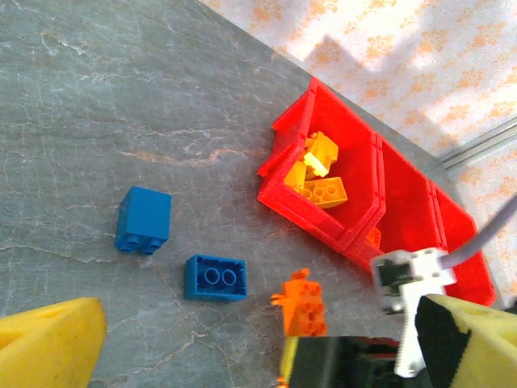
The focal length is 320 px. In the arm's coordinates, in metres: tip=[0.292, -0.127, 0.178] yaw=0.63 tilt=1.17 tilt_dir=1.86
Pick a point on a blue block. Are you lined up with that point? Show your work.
Blue block: pixel (144, 212)
Going straight down, the gripper lands at: (104, 364)
Error right in the image ≈ -0.005 m (measured parallel to the ground, though from here the point appears right of the landing spot)
Error up in the image ≈ 0.098 m
Image right, in the arm's axes = (cos(yaw), sin(yaw)) = (cos(0.63), sin(0.63)) = (0.808, 0.589)
Image up, in the arm's axes = (-sin(yaw), cos(yaw)) = (-0.589, 0.808)
Move = error right · image right + error up · image up = -0.005 · (0.808, 0.589) + 0.098 · (-0.589, 0.808) = (-0.062, 0.076) m
New position = tip + move = (0.292, -0.127) + (-0.062, 0.076) = (0.230, -0.051) m
Length of the move = √((-0.062)² + 0.076²) = 0.098 m
Lined up (within 0.02 m)? 0.098 ≥ 0.02, so no
